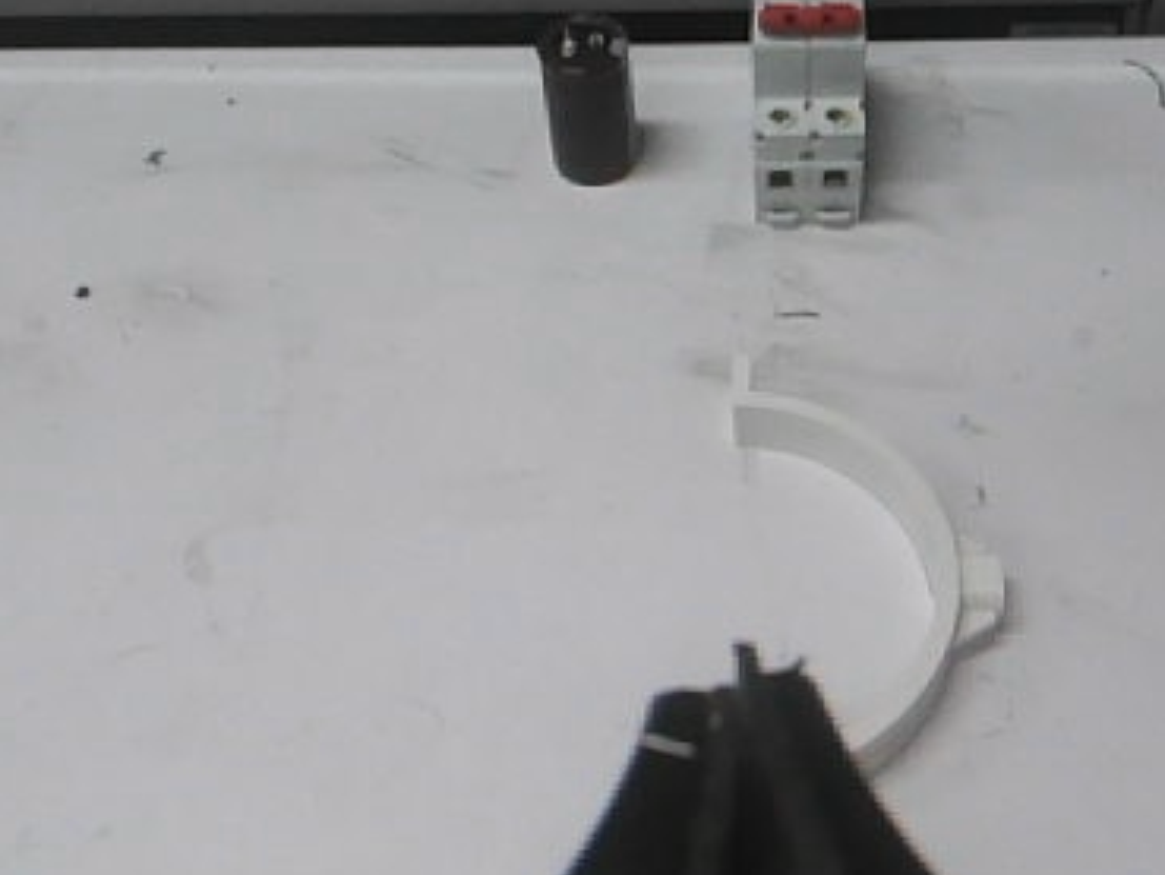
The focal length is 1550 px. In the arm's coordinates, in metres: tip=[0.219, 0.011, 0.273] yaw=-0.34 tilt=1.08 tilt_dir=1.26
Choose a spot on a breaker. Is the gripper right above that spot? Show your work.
Breaker: at (809, 93)
Where the gripper would land: below the picture
Error right in the picture ≈ 0.013 m
Error up in the picture ≈ 0.336 m
Picture right, in the arm's axes = (cos(yaw), sin(yaw)) = (cos(-0.34), sin(-0.34)) = (0.943, -0.333)
Picture up, in the arm's axes = (-sin(yaw), cos(yaw)) = (0.333, 0.943)
Move = error right · picture right + error up · picture up = 0.013 · (0.943, -0.333) + 0.336 · (0.333, 0.943) = (0.124, 0.313) m
Goal = tip + move = (0.219, 0.011) + (0.124, 0.313) = (0.343, 0.324) m
Distance to move = √(0.124² + 0.313²) = 0.337 m
Lined up (within 0.02 m)? 0.337 ≥ 0.02, so no
